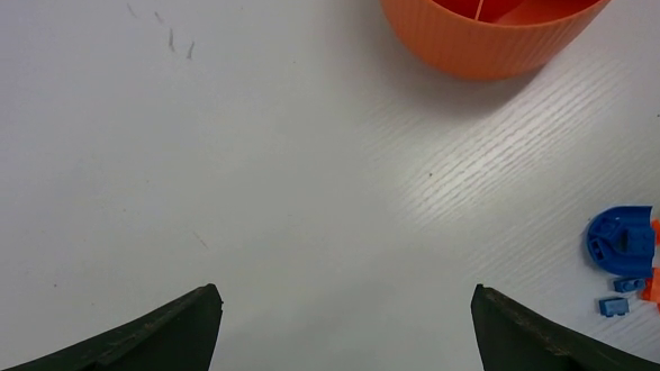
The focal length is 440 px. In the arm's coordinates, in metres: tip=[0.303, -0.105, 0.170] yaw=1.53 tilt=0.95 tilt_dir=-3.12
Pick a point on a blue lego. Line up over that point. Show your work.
Blue lego: at (621, 235)
Spot straight below the gripper: (373, 286)
Gap right in the picture ≈ 0.167 m
Gap up in the picture ≈ 0.033 m
Picture right, in the arm's axes = (cos(yaw), sin(yaw)) = (cos(1.53), sin(1.53)) = (0.041, 0.999)
Picture up, in the arm's axes = (-sin(yaw), cos(yaw)) = (-0.999, 0.041)
Move = gap right × picture right + gap up × picture up = 0.167 × (0.041, 0.999) + 0.033 × (-0.999, 0.041) = (-0.026, 0.168) m
Target = tip + move = (0.303, -0.105) + (-0.026, 0.168) = (0.277, 0.063) m
Distance to move = √((-0.026)² + 0.168²) = 0.170 m
Already lined up (within 0.02 m)? 0.170 ≥ 0.02, so no
